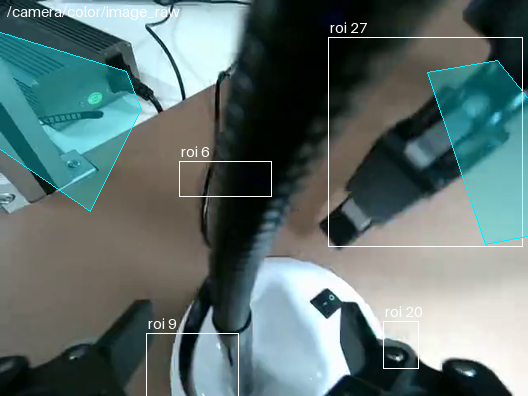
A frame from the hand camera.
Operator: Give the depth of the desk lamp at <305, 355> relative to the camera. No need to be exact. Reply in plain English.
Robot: Its depth is about 20 centimetres.
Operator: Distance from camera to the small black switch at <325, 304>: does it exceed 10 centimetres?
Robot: yes
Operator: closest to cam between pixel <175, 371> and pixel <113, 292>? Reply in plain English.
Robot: Pixel <175, 371> is closest.
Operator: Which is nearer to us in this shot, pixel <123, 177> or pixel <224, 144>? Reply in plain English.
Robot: I'd say pixel <224, 144>.
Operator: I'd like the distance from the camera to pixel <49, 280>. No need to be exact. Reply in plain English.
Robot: I'd estimate 24 centimetres.
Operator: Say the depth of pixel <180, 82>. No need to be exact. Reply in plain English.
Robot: 43 centimetres.
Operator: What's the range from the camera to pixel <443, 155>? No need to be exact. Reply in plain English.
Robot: The depth is 16 centimetres.
